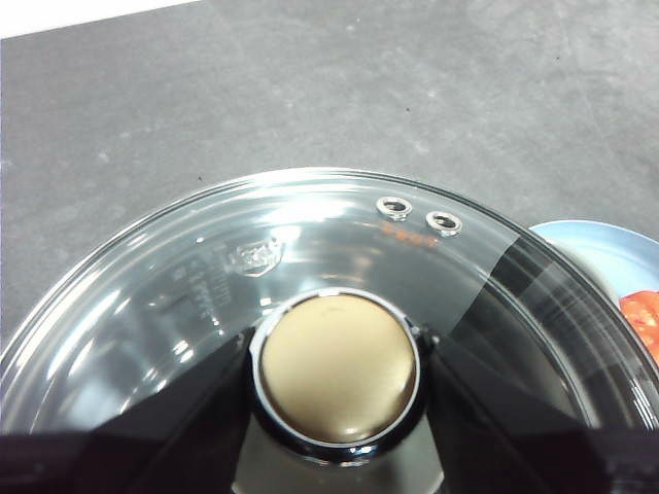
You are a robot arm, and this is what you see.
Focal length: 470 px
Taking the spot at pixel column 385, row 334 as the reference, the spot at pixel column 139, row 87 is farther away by 35.9 cm.
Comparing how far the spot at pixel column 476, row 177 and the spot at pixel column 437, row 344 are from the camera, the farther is the spot at pixel column 476, row 177.
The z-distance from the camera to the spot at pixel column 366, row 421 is 10.8 cm.
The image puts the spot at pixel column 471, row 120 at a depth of 49.2 cm.
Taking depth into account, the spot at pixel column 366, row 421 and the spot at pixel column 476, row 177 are 37.3 cm apart.
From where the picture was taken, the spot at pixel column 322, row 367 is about 11.5 cm away.
